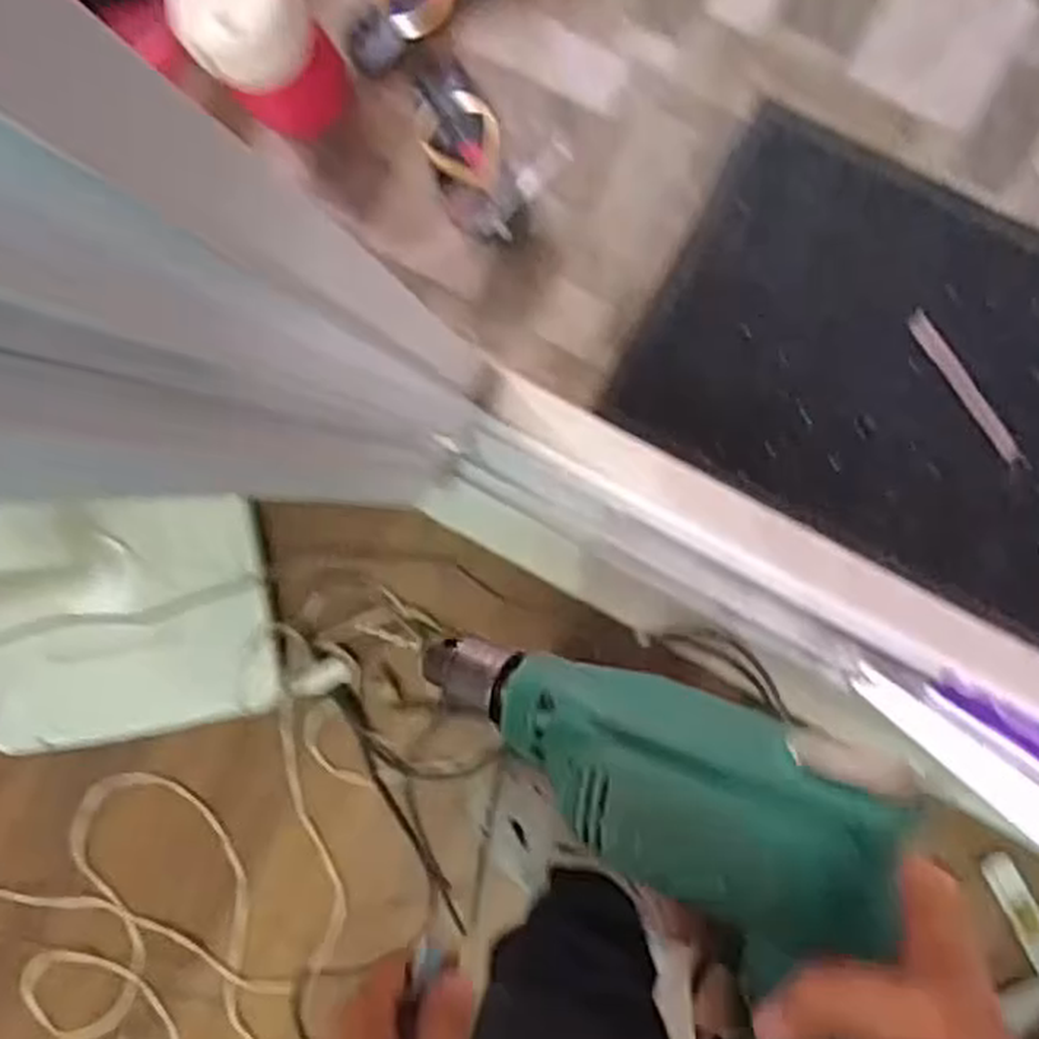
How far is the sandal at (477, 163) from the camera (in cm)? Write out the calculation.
Edge pixels: (435, 63), (503, 244)
Physical size: about 21.7 cm
Apparent size = sqrt((503 - 435)^2 + (244 - 63)^2) = 193 px
Focal length: about 960 px
Depth = focal length * physical size / apparent size = 960 * 21.7 / 193 = 107.9 cm
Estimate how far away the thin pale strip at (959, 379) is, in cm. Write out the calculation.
Edge pixels: (911, 314), (1023, 467)
Physical size: about 20.8 cm
Apparent size = sqrt((1023 - 911)^2 + (467 - 314)^2) = 190 px
Depth = focal length * physical size / apparent size = 960 * 20.8 / 190 = 105.1 cm
